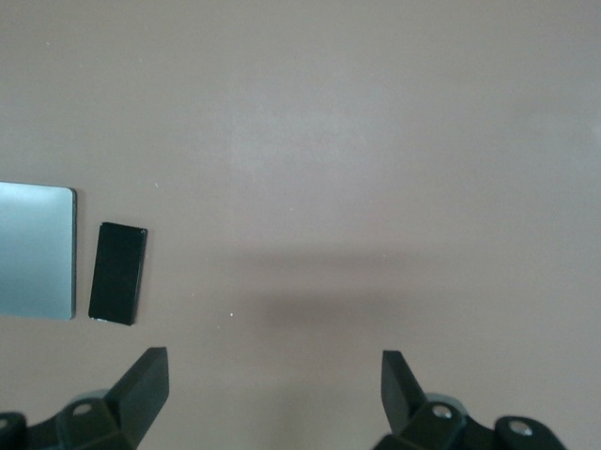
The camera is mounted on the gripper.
### Give me the depth of the spot at 238,307.
(A) 111 cm
(B) 58 cm
B

### The spot at 577,240 closer than the spot at 400,417?
(A) No
(B) Yes
A

### How far into the scene is the spot at 346,175, counting from the camera?
(A) 103 cm
(B) 55 cm
B

